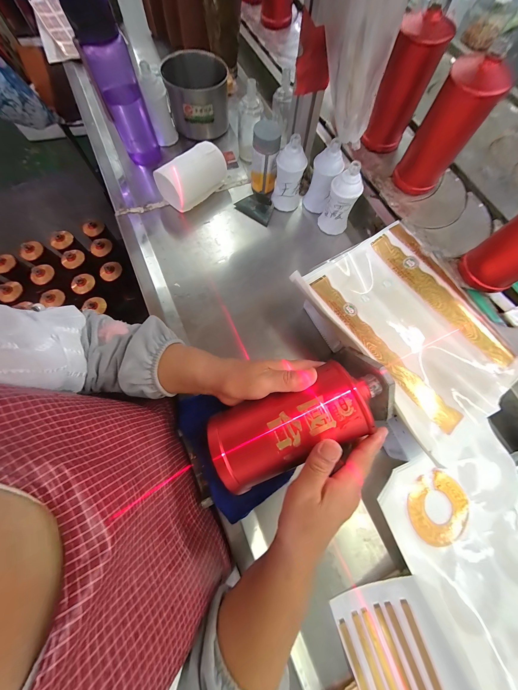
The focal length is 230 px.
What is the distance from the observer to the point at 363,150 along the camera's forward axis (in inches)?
19.98

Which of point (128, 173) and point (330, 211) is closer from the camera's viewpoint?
point (330, 211)

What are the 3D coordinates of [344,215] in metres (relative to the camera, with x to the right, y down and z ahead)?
(0.163, -0.249, 0.438)

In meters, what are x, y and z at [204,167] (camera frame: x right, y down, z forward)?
(-0.108, -0.350, 0.451)

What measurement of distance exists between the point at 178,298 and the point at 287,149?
0.32 meters

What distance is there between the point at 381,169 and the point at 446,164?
0.12m

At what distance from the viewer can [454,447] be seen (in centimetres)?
32.8

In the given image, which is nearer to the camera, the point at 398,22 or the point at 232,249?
the point at 398,22

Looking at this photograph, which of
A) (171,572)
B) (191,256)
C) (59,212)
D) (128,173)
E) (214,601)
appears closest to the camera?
(171,572)

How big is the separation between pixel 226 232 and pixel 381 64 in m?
0.30

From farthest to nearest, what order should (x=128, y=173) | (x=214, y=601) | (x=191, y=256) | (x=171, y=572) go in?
(x=128, y=173) → (x=191, y=256) → (x=214, y=601) → (x=171, y=572)

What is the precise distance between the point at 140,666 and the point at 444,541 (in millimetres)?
352

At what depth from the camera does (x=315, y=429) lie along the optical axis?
22.3 centimetres

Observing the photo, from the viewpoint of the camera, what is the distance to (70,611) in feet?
0.43

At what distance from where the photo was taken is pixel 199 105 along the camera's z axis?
1.541 ft

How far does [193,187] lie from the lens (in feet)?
1.53

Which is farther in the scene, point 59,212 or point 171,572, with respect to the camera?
point 59,212

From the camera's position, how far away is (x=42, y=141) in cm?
138.7

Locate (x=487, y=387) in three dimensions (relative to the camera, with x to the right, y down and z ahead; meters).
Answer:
(0.315, 0.059, 0.315)

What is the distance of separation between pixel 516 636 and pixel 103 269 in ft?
4.18

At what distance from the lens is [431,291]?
0.37m

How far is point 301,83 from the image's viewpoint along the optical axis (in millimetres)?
368

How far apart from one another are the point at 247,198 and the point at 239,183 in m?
0.06
